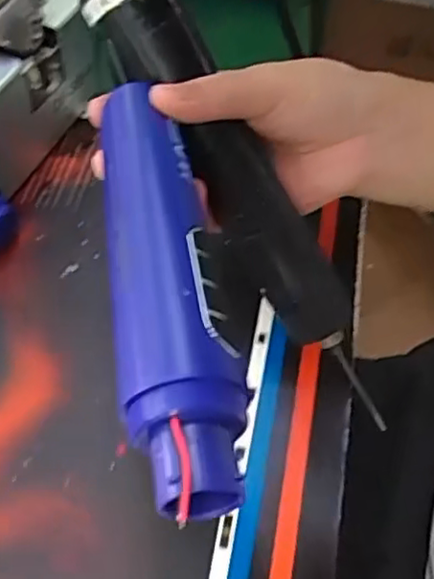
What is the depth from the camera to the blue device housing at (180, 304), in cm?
22.1
